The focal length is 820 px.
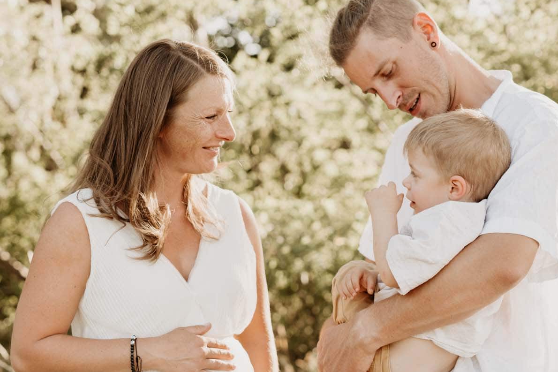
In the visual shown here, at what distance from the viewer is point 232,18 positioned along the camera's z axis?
21.3 feet

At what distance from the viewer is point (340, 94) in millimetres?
5668

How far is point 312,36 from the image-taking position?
2679 millimetres

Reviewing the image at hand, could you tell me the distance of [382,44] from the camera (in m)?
2.26

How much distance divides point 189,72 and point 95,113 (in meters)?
4.06

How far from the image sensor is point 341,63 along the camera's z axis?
2389mm

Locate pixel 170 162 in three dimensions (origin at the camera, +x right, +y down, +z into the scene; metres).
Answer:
(-0.34, -0.07, 2.54)

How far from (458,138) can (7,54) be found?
197 inches

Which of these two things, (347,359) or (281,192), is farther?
(281,192)

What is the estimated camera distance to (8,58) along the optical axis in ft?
20.5

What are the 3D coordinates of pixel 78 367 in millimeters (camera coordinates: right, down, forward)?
(-553, 499, 2238)

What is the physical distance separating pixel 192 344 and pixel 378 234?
0.64m

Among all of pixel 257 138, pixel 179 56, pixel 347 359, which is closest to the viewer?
pixel 347 359

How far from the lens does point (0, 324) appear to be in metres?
7.39

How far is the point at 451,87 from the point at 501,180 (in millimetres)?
424

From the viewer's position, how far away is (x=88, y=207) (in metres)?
2.34

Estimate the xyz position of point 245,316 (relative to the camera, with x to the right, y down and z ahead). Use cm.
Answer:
(-10, 41, 255)

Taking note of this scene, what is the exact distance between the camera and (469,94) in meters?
2.25

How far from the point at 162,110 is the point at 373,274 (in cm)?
79

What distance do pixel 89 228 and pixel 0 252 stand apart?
498 centimetres

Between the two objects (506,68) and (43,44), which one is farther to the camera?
(43,44)

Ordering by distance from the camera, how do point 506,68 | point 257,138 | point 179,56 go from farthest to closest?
point 257,138 > point 506,68 > point 179,56

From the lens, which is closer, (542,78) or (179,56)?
(179,56)
